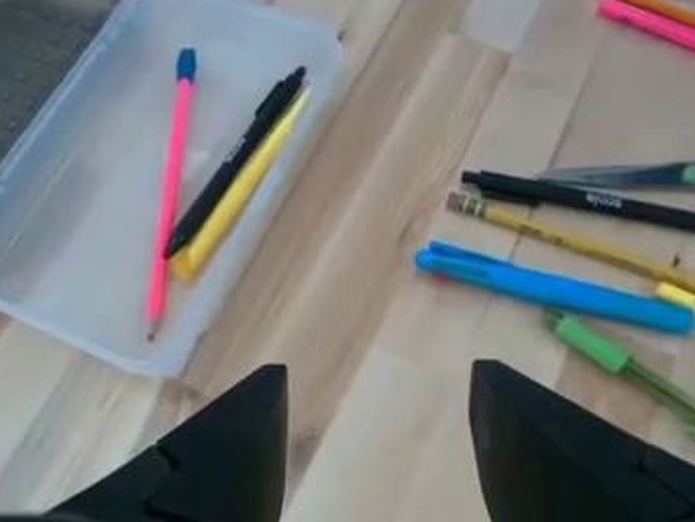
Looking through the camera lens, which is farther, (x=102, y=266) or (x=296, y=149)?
(x=296, y=149)

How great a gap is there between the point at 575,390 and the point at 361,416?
0.102 metres

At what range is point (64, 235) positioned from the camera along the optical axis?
1.169ft

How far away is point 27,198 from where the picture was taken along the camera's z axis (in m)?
0.355

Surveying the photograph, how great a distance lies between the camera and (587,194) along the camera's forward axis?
0.351 metres

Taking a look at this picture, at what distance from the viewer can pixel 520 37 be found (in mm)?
410

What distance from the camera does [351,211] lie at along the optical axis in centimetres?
36.1

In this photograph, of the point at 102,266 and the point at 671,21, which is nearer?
the point at 102,266

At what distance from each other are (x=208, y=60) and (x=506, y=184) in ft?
0.639

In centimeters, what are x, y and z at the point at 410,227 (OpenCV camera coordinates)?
(3.3, -1.8, 35.5)

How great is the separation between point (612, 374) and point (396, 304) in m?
0.107

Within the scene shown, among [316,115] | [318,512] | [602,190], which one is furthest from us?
[316,115]

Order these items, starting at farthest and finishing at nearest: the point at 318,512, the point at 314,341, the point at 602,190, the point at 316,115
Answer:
the point at 316,115
the point at 602,190
the point at 314,341
the point at 318,512

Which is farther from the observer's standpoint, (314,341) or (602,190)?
(602,190)

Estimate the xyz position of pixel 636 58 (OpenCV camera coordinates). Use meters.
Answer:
(0.171, -0.120, 0.400)

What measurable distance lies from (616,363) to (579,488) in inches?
10.34

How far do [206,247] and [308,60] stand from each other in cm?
13.0

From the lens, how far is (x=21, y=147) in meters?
0.342

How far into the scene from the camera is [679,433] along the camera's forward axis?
0.303 m

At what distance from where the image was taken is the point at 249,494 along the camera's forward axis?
0.076 metres

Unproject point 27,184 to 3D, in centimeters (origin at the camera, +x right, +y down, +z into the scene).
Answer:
(-17.4, -4.1, 35.2)

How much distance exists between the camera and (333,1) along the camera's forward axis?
430 mm
